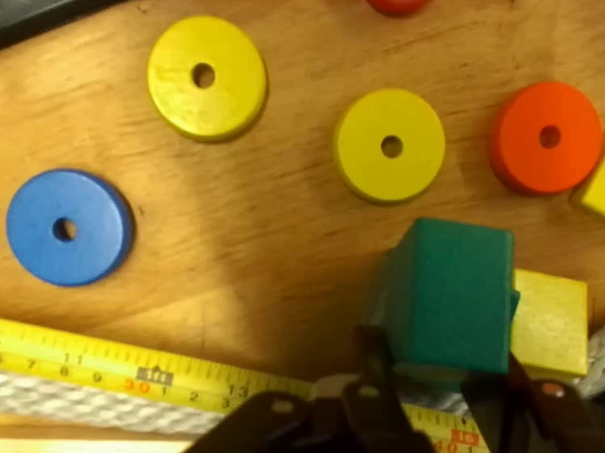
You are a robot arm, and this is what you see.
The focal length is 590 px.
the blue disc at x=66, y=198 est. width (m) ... 0.038
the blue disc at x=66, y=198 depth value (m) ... 0.187
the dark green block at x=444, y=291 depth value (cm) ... 13.9
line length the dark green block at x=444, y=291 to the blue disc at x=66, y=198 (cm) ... 12.2
